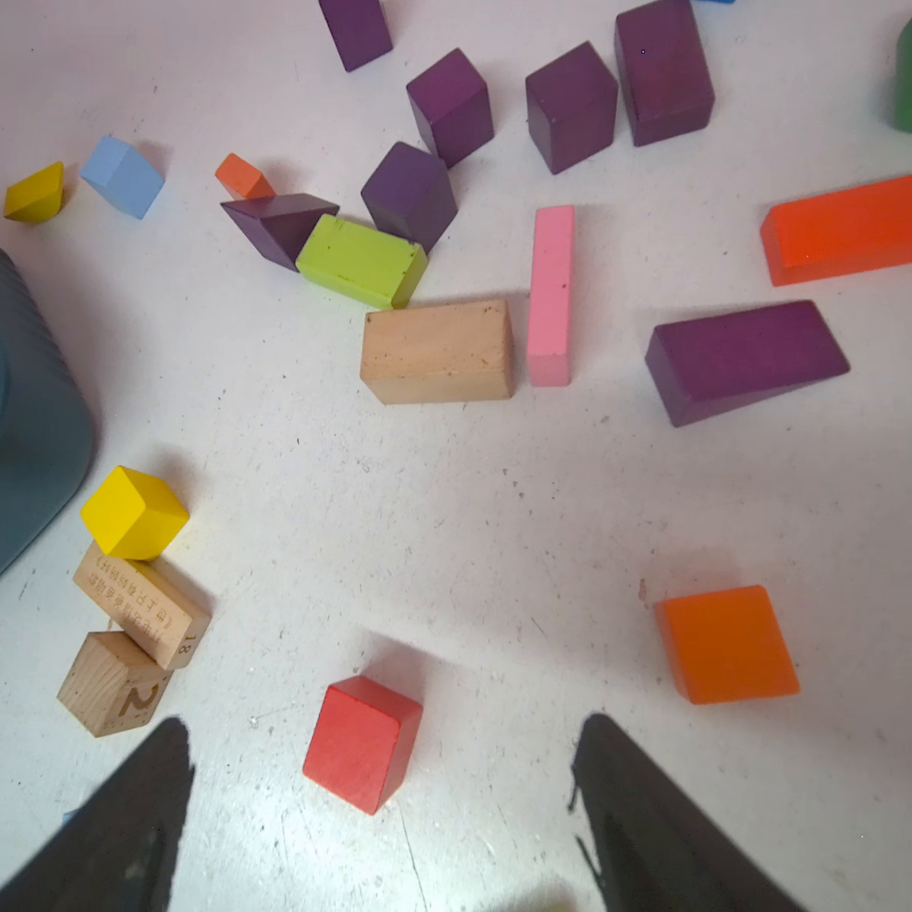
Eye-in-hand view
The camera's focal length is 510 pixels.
Does dragging the long purple cuboid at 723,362 rightward take it away from the middle of the image?
a: yes b: no
Answer: a
If the red cube at 358,755 tows the long purple cuboid behind it, which way is the pair heading in the image, left or right?
a: left b: right
Answer: a
Treating the image as a 2D array with row 0 at the bottom, is the long purple cuboid in a lower-numbered row than the red cube at 358,755?
a: no b: yes
Answer: a
Exchanging the red cube at 358,755 with the yellow cube at 135,514, does the yellow cube at 135,514 travel toward the image's right or left side?
a: left b: right
Answer: b
In the camera's view, would moving the gripper a little to the left bring it sideways nearer to the yellow cube at 135,514?
a: yes b: no
Answer: a
